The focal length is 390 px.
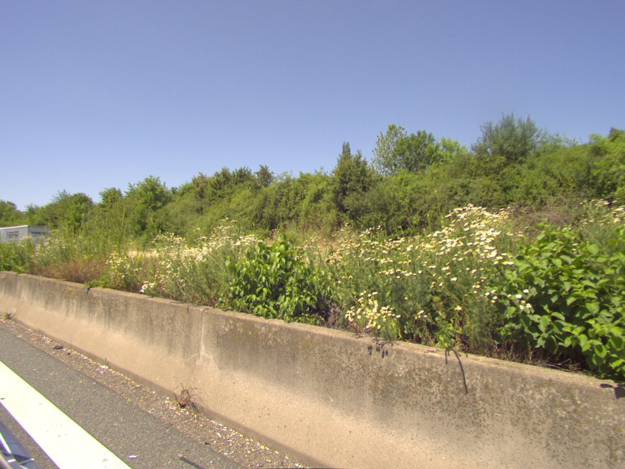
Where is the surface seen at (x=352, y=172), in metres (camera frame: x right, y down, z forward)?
(3.36, -5.12, 33.23)

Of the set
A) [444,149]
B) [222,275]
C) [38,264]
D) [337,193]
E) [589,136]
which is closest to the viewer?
[222,275]

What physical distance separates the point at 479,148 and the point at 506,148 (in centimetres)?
164

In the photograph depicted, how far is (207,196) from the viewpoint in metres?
47.4

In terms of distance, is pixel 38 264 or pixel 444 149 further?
pixel 444 149

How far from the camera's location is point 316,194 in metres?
35.8

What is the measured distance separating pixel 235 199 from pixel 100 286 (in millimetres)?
35397

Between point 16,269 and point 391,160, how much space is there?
36.9 metres

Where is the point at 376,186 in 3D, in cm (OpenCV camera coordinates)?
(543, -397, 3322)

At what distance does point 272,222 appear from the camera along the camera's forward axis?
3740 centimetres

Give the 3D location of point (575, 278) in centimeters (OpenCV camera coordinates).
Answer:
(146, 24, 220)

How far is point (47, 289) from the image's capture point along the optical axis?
645 cm

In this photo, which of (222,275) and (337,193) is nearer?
(222,275)

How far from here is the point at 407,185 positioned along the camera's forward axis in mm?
29154

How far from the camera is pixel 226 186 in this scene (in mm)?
44626

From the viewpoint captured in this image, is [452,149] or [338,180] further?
[452,149]

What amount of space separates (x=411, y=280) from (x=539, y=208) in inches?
922

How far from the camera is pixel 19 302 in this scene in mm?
7259

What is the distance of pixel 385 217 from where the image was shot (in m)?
26.8

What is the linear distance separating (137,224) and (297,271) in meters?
54.6

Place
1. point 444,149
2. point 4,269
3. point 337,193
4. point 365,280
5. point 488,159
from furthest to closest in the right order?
point 444,149 → point 337,193 → point 488,159 → point 4,269 → point 365,280

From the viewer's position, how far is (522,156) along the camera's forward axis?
2721 centimetres

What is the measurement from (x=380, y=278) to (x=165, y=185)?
6201 cm
